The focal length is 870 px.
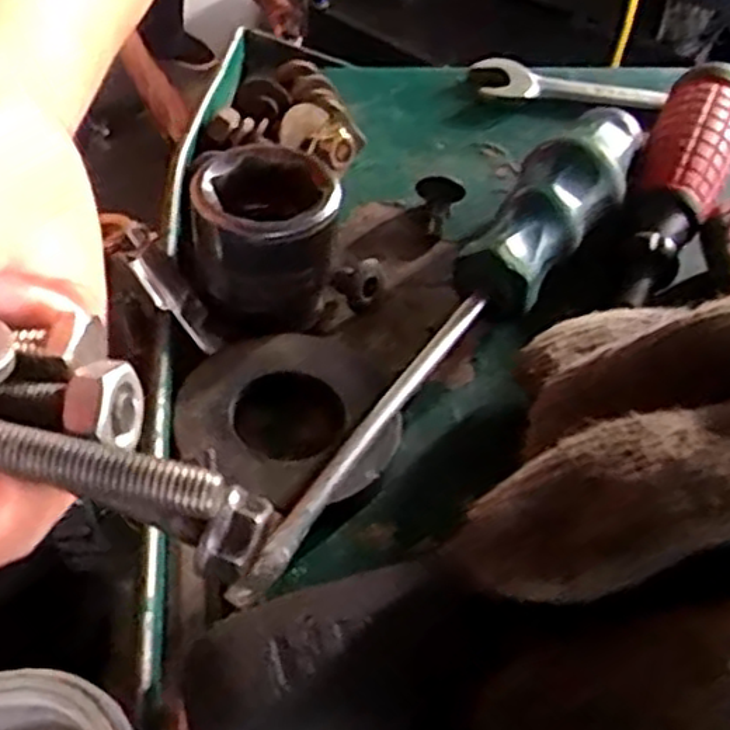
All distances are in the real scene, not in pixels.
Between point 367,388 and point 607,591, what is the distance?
8.0cm

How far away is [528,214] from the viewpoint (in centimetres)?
22.6

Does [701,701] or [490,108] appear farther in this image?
[490,108]

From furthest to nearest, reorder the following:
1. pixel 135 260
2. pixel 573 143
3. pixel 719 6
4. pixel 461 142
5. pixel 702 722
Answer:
pixel 719 6, pixel 461 142, pixel 573 143, pixel 135 260, pixel 702 722

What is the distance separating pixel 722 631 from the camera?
0.125 meters

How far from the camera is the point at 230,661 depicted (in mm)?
136

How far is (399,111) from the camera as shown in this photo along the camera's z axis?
29.0 cm

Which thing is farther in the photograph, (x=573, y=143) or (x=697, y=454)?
(x=573, y=143)

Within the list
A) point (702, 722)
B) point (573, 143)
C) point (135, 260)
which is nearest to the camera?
point (702, 722)

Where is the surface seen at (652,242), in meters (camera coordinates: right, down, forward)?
(0.075, -0.032, 0.231)

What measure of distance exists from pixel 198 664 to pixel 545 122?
0.220 m

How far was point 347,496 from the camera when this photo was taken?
18.1cm

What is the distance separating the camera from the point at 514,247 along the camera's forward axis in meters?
0.214

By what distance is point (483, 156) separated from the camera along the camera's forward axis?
0.918 ft

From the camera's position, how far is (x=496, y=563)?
13.7 cm

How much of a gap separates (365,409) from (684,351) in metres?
0.069

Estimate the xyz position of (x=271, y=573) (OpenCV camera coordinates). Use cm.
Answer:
(-1.8, 4.0, 16.4)

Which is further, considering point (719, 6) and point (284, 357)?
point (719, 6)

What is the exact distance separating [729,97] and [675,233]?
61 millimetres

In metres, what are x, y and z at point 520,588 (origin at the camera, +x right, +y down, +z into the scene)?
(0.024, 0.034, 0.134)

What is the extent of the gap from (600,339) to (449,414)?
0.127 feet

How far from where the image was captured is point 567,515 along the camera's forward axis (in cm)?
13.8
